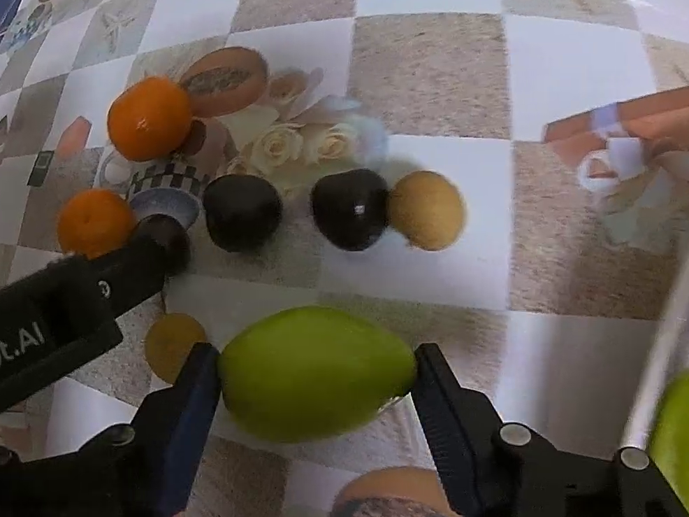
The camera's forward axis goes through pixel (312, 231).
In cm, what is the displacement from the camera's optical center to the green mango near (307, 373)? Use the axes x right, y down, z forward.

(-0.1, 3.1, 9.9)

